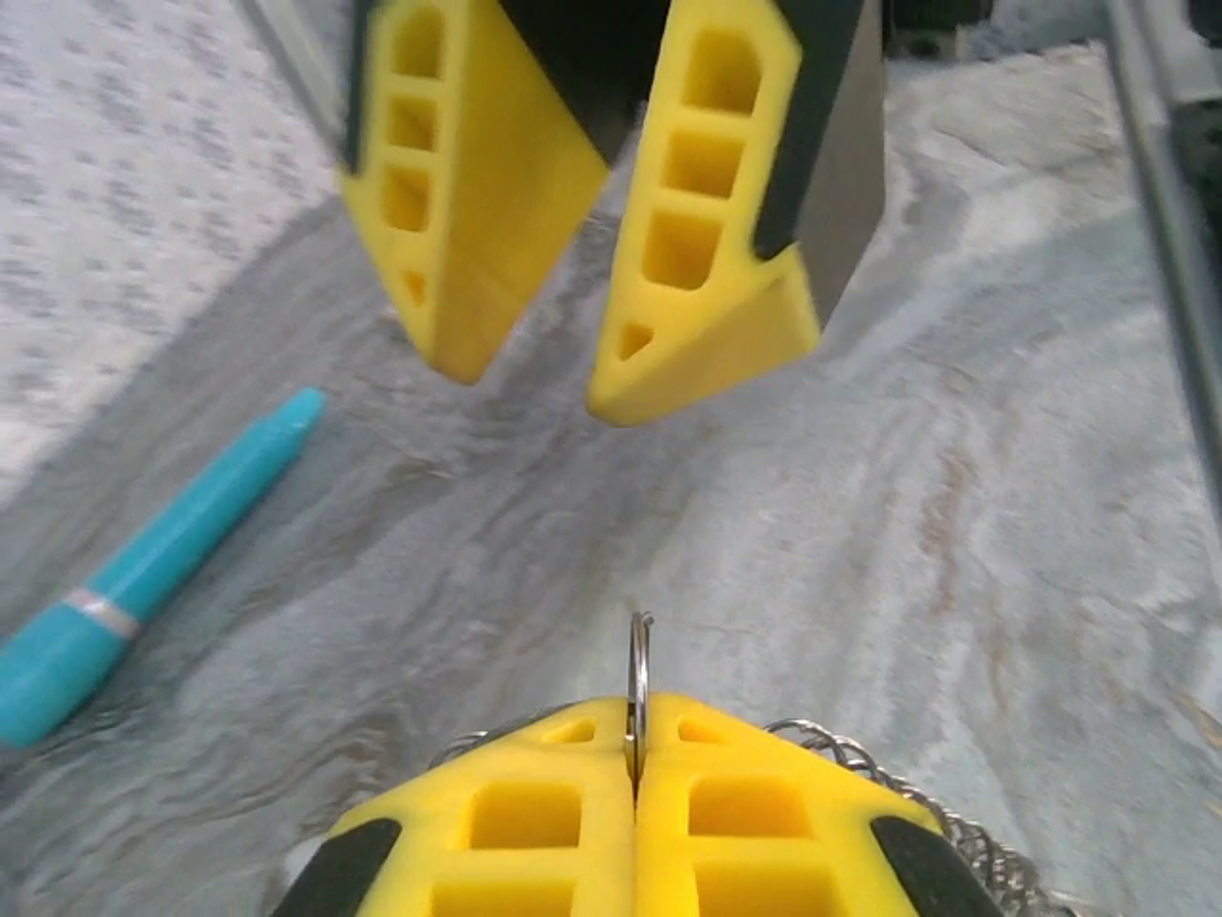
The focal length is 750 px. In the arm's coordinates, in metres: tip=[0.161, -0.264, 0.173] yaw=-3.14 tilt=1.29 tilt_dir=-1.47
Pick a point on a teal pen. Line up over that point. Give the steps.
Teal pen: pixel (58, 660)
Spot straight below the gripper: below the picture
Offset right in the picture ≈ -0.322 m
Offset up in the picture ≈ 0.145 m
Picture right, in the arm's axes = (cos(yaw), sin(yaw)) = (cos(-3.14), sin(-3.14)) = (-1.000, -0.002)
Picture up, in the arm's axes = (-sin(yaw), cos(yaw)) = (0.002, -1.000)
Move = offset right * picture right + offset up * picture up = -0.322 * (-1.000, -0.002) + 0.145 * (0.002, -1.000) = (0.322, -0.144) m
Goal = tip + move = (0.161, -0.264) + (0.322, -0.144) = (0.483, -0.408) m
Distance to move = sqrt(0.322^2 + (-0.144)^2) = 0.353 m
Lined up before the move (within 0.02 m)? 0.353 >= 0.02, so no
